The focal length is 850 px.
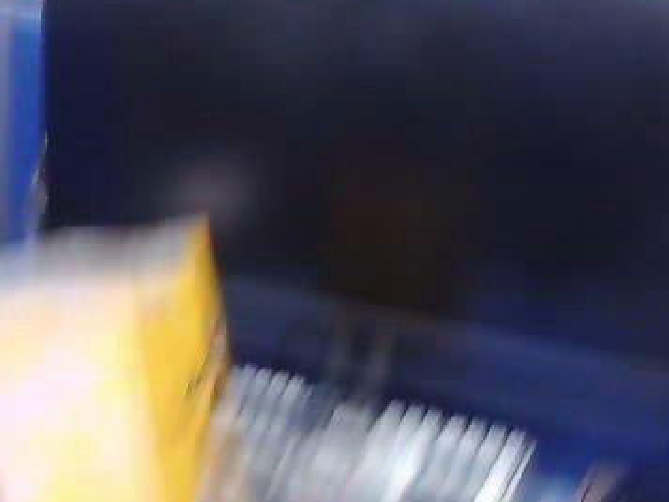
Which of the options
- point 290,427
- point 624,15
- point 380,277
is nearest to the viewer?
point 624,15

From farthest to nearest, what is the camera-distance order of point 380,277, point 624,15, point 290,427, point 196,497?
point 290,427, point 380,277, point 624,15, point 196,497

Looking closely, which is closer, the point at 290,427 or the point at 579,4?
the point at 579,4

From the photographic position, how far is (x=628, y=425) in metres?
0.792

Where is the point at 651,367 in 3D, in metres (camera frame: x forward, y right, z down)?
(0.640, 0.240, 0.088)

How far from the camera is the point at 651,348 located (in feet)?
2.088

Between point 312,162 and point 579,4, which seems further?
point 312,162

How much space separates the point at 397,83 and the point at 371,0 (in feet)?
0.230

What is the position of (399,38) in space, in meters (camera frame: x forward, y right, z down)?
(0.678, 0.052, -0.171)

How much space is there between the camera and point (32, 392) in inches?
18.58

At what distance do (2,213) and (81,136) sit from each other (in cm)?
32.2

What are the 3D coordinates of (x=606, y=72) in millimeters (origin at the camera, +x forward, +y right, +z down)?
(612, 199, -131)

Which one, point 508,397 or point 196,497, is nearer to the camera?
point 196,497

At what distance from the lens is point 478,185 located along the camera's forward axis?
671 millimetres

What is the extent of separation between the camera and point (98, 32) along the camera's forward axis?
2.647ft

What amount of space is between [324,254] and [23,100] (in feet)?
1.743

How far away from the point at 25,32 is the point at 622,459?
833 mm

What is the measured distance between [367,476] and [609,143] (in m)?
0.348

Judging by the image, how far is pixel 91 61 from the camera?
32.18 inches

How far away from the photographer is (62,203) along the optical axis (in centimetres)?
86.7

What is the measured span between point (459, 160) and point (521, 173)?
0.169ft

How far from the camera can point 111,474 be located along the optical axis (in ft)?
1.569

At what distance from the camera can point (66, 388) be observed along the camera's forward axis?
1.538ft
